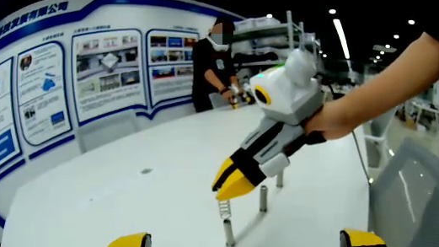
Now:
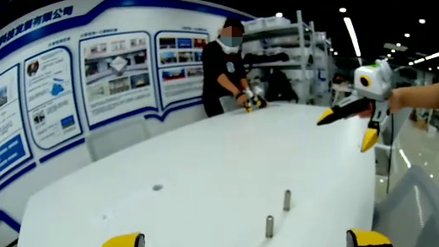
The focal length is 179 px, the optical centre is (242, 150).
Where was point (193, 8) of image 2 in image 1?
[185, 7]
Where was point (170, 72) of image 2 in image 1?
[160, 71]
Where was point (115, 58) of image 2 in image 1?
[106, 55]
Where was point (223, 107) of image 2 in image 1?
[212, 103]
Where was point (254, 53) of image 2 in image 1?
[244, 53]
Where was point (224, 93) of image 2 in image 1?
[213, 89]
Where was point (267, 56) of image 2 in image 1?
[256, 55]
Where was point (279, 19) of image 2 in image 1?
[269, 20]
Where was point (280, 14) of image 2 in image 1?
[270, 15]
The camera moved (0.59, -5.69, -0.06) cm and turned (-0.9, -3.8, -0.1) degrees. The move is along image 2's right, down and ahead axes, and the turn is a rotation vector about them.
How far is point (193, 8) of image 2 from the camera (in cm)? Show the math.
In image 1: (185, 7)
Lens distortion: too large to triangulate
Depth by eye: about 204.3 cm
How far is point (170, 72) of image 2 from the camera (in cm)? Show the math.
In image 1: (160, 71)
Lens distortion: too large to triangulate
Depth by eye: about 214.4 cm
